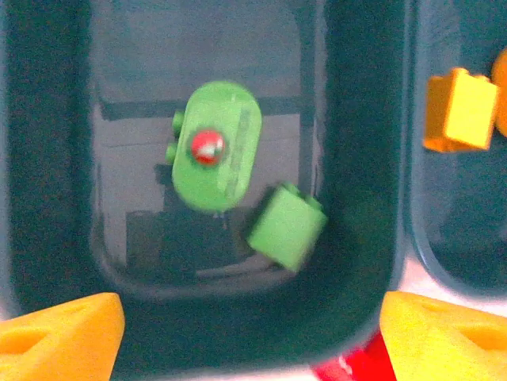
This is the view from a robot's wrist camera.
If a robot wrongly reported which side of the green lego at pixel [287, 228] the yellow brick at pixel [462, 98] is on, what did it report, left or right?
Left.
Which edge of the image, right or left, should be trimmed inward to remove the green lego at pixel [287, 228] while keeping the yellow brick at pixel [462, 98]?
Left.
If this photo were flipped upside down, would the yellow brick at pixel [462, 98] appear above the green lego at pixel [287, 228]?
No.
